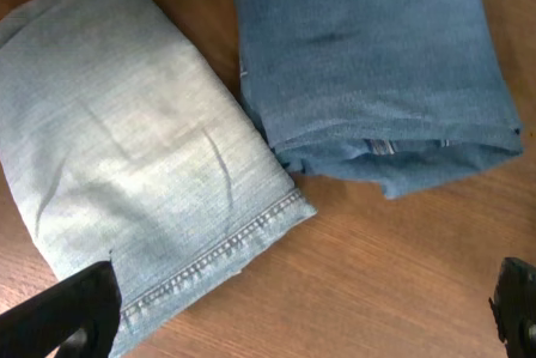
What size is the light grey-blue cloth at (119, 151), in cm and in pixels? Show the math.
Physical span ≈ 24.1 cm
Edges: (18, 8), (214, 285)
Span in the image = √((214 - 18)² + (285 - 8)²) = 339 px
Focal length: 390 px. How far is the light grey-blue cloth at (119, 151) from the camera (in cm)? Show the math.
Depth = focal length × physical span / span in the image = 390 × 24.1 / 339 = 27.7 cm
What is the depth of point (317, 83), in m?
0.259
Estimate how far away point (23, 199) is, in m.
0.255
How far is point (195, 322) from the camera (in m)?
0.288
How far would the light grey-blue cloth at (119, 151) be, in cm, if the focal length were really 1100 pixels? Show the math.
Depth = focal length × physical span / span in the image = 1100 × 24.1 / 339 = 78.2 cm
